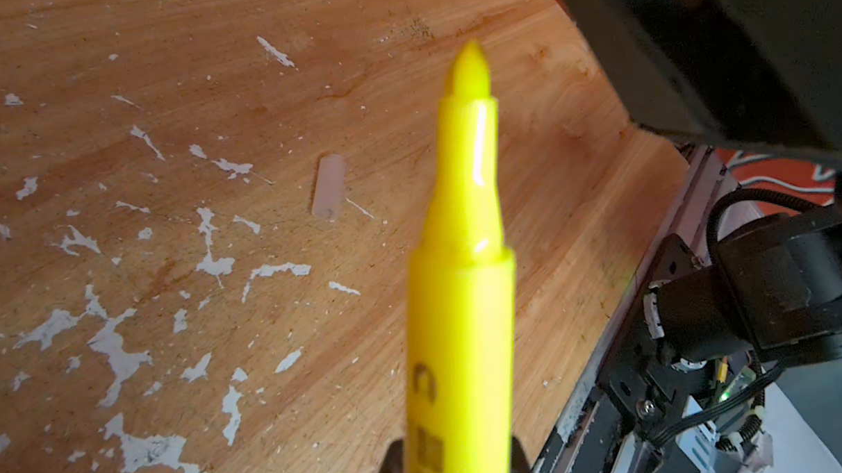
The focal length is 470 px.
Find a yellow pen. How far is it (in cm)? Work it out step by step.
Pixel: (463, 263)
Edge pixels: (407, 334), (512, 337)
Span in the image = √((512 - 407)² + (337 - 334)²) = 105 px
Real span ≈ 1.4 cm
Depth = focal length × real span / span in the image = 470 × 1.4 / 105 = 6.3 cm
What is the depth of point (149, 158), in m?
0.24
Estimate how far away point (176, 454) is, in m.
0.20
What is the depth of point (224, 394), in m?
0.21
